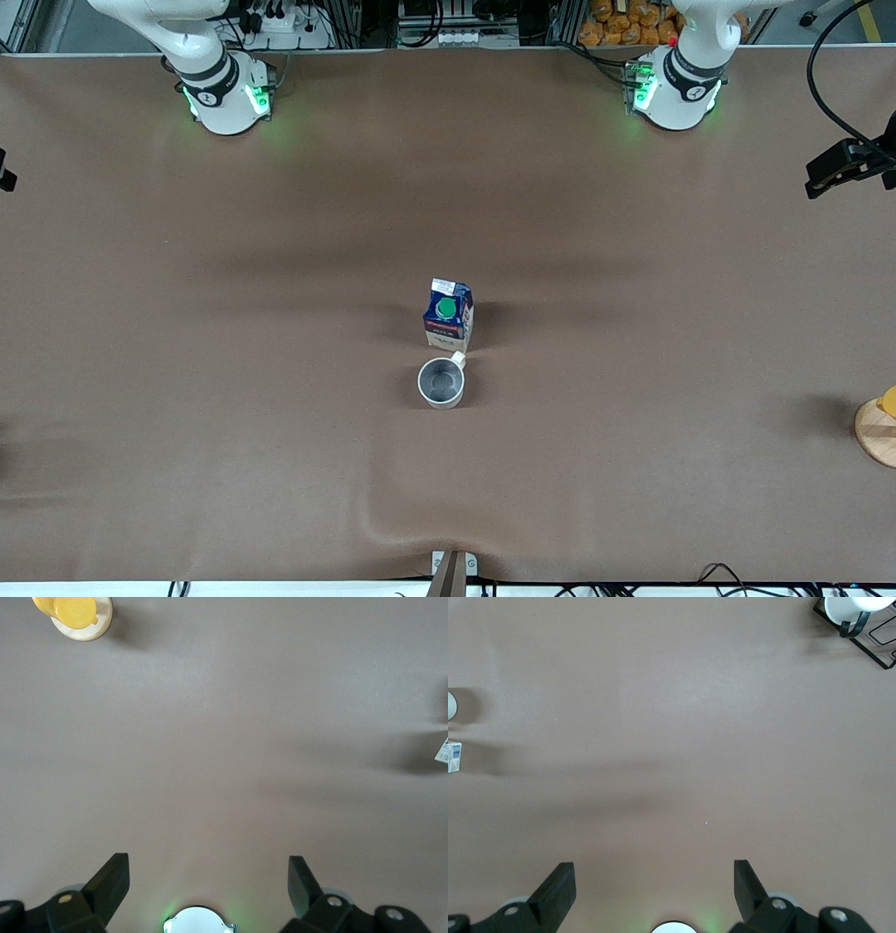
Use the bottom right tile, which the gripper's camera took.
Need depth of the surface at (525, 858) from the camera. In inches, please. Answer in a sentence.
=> Measured from the camera, the surface at (525, 858) is 28.0 inches away.
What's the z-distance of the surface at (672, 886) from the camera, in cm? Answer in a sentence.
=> The surface at (672, 886) has a depth from the camera of 72.3 centimeters.
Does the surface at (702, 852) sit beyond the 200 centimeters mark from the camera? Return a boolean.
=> false
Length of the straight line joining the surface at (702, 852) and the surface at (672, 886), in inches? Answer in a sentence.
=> Going straight from the surface at (702, 852) to the surface at (672, 886) covers 4.9 inches.
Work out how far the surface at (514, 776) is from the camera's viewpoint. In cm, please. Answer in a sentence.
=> Looking through the camera, the surface at (514, 776) is about 66.9 centimeters away.
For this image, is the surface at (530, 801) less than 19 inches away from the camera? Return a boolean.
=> false
